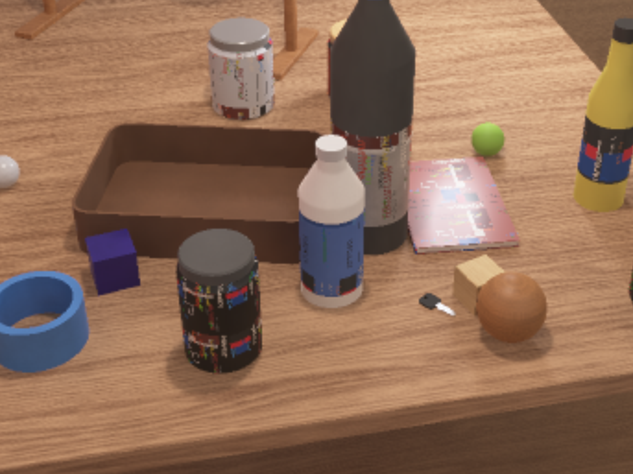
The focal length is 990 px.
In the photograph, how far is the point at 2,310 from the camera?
100.8cm

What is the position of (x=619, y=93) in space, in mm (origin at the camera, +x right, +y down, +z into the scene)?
(336, -159, 1082)

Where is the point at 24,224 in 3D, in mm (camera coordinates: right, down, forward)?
(-336, -16, 1167)

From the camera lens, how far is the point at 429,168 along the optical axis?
1.232 m

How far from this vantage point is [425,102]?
138.5cm

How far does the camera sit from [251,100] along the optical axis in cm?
132.8

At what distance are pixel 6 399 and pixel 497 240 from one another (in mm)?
537

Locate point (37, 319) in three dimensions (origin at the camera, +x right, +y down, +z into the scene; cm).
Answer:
(-28.3, 8.3, 103.6)

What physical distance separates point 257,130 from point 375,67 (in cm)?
28.5

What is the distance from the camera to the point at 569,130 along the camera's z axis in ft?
4.335

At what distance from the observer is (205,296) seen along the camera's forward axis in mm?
905

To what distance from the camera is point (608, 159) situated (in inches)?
44.36

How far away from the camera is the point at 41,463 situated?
0.890 metres

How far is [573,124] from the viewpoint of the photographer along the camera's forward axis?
1.333m

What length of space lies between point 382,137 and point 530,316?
0.767 feet

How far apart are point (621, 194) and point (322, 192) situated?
0.406 meters
